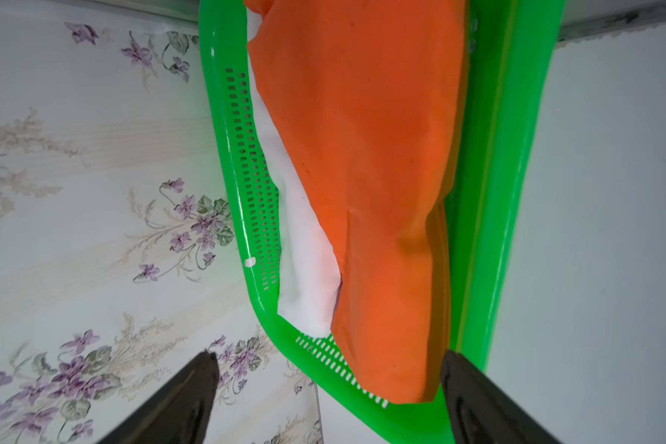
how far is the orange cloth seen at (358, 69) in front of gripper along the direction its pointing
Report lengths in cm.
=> 8.6 cm
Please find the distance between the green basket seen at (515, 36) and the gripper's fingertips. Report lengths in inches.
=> 5.7 in
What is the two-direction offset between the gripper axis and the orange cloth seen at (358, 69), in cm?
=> right by 1.7 cm and up by 9.6 cm
